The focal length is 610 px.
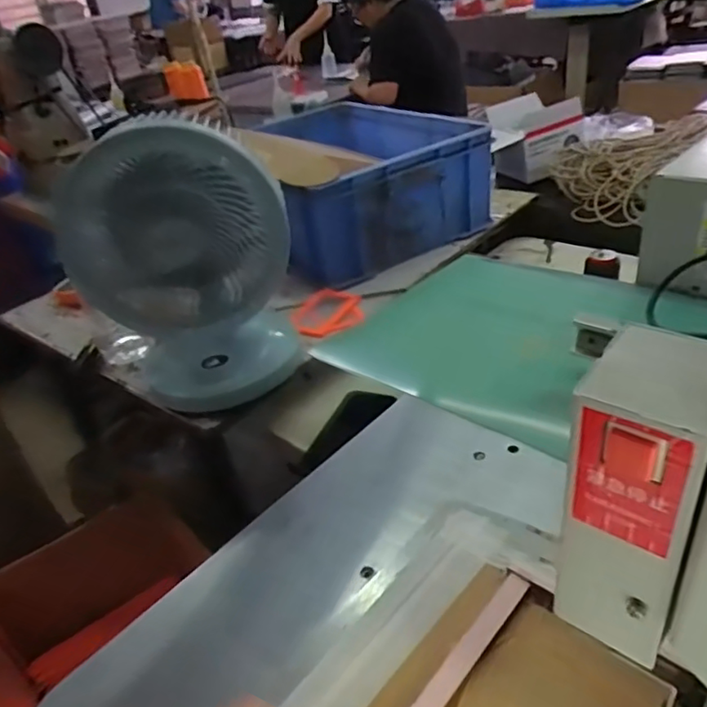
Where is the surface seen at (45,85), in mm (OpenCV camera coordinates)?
(-742, -646, 1464)

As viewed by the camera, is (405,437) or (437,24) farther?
(437,24)

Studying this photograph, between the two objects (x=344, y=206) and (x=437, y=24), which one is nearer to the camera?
(x=344, y=206)

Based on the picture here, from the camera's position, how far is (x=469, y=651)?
37.3cm

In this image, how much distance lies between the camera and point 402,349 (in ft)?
2.56

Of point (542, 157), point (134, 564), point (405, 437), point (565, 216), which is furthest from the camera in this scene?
point (542, 157)

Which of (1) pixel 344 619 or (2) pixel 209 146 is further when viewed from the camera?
(2) pixel 209 146

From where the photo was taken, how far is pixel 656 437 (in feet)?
0.62

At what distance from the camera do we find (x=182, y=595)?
1.500ft

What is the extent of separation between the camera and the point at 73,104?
5.176 ft

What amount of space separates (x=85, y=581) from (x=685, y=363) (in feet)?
3.09

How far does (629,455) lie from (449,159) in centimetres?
80.1

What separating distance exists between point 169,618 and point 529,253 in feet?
2.79

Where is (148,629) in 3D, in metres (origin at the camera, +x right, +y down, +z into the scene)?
(-0.148, 0.199, 0.439)

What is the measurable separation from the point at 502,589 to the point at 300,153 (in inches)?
24.14

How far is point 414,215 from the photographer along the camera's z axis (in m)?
0.93

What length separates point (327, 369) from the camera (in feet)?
3.13

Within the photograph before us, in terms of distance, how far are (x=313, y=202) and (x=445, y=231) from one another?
0.826ft

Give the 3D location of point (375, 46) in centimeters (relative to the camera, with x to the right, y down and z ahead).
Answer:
(7.6, -104.5, 206.8)

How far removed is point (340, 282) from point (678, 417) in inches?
31.19

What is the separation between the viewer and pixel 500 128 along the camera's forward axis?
1.24m

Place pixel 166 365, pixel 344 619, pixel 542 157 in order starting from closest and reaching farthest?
pixel 344 619
pixel 166 365
pixel 542 157

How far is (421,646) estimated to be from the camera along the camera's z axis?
382mm
